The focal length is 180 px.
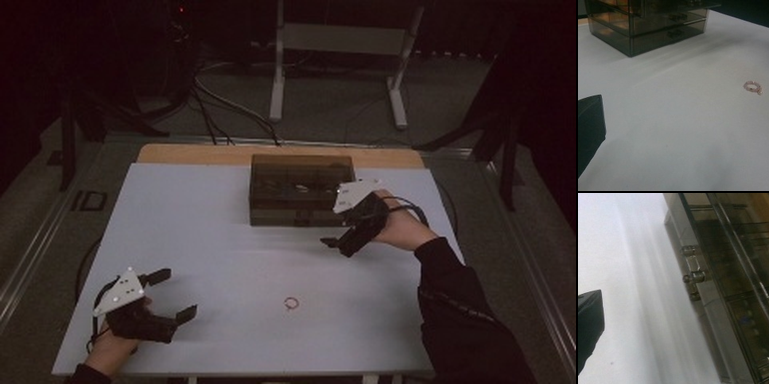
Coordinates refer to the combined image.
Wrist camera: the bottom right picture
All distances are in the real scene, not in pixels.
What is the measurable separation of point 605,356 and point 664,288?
105 millimetres

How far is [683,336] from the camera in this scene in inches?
8.63

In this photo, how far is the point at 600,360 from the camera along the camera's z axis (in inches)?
7.26

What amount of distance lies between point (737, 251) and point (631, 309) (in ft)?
0.435

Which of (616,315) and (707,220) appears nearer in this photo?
(707,220)

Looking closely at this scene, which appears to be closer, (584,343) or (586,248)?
(584,343)

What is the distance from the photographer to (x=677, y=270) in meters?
0.252

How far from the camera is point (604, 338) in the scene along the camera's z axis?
0.193m

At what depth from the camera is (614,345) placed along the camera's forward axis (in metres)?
0.194

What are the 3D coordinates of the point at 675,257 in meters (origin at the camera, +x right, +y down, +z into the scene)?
(0.004, -0.045, 0.259)

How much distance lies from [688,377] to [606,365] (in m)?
0.091

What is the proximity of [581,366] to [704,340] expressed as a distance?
0.177m

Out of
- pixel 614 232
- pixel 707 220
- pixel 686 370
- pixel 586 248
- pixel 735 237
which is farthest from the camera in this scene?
pixel 614 232

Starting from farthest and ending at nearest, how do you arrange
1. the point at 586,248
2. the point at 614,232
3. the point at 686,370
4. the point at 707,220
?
the point at 614,232 → the point at 586,248 → the point at 686,370 → the point at 707,220

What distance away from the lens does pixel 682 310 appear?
0.759 feet

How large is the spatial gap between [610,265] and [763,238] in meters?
0.212

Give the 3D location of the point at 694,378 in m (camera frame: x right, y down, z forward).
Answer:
(0.023, 0.102, 0.204)

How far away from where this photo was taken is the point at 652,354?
20.1 centimetres

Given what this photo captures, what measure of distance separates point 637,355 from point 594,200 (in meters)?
0.223

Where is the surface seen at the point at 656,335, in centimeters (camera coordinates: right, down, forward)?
(-1.9, 5.5, 21.1)

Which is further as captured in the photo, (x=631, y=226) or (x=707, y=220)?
(x=631, y=226)

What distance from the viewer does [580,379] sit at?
17.3 centimetres

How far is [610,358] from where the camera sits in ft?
0.615
